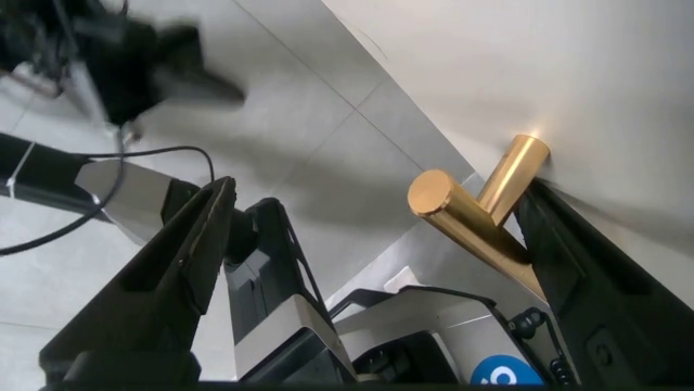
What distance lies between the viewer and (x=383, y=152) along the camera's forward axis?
77.8cm

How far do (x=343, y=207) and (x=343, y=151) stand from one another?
0.174 meters

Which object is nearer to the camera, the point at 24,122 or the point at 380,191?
the point at 24,122

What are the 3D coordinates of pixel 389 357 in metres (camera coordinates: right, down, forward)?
(0.077, 0.281, 0.610)

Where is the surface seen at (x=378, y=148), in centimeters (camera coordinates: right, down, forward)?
(7.3, -9.8, 76.4)

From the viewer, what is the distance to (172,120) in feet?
1.949

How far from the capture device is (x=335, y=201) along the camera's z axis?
84.4cm

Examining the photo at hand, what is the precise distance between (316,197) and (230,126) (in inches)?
10.33

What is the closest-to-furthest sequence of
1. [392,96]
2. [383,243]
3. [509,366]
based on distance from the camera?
1. [509,366]
2. [392,96]
3. [383,243]

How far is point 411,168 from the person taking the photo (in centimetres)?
83.7

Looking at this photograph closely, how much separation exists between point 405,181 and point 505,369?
18.60 inches

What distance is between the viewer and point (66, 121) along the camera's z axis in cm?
55.5

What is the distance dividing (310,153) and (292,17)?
0.265m

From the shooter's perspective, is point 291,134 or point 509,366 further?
point 291,134

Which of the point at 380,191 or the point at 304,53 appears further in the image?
the point at 380,191

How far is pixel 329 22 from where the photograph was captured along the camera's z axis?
1.834ft

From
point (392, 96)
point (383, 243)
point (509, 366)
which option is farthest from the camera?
point (383, 243)

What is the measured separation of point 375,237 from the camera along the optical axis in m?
0.958

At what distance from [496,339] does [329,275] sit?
612 mm

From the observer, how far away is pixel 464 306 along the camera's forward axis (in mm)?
534

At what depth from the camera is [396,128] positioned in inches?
29.13

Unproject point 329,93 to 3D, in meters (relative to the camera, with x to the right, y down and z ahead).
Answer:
(-0.029, -0.180, 0.643)

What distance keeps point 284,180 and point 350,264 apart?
0.371m
